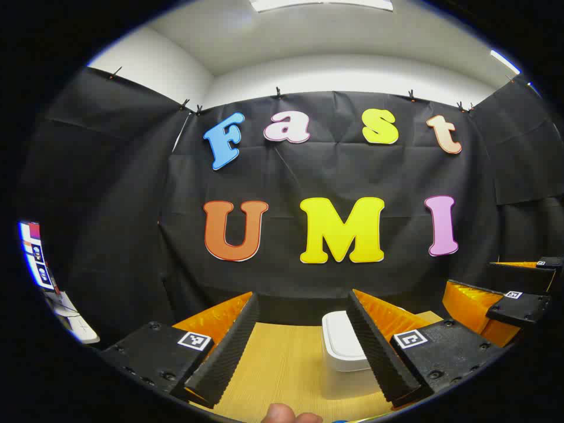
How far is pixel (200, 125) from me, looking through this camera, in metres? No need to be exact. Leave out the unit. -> 0.90
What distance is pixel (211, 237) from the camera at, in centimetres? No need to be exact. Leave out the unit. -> 77
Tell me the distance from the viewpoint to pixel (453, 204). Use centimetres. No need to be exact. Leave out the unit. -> 58
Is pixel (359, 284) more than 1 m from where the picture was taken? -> No
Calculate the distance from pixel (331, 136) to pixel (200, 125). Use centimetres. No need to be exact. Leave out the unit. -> 73
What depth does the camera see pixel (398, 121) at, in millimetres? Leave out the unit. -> 712
